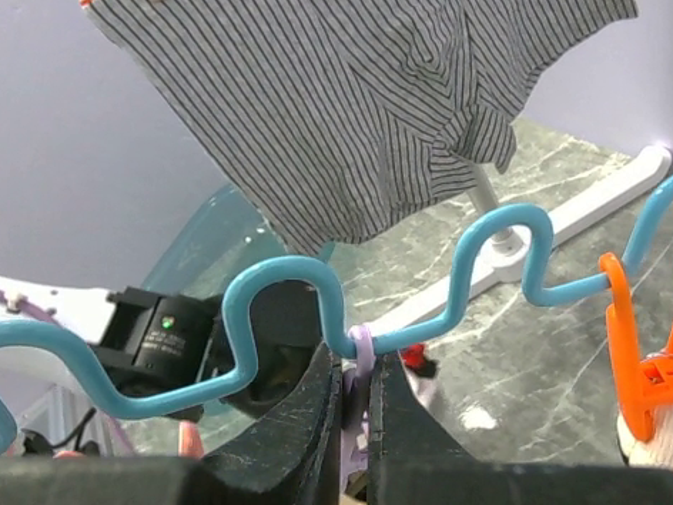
> Where is the underwear at x=345, y=83 left-right relative to the gripper fingers, and how far?
[A] 0.8 inches right
[B] 0.8 inches left
B
> fingertips to the underwear at x=345, y=83, forward component along the tool axis only?
[A] 4.8 inches
[B] 9.9 inches
B
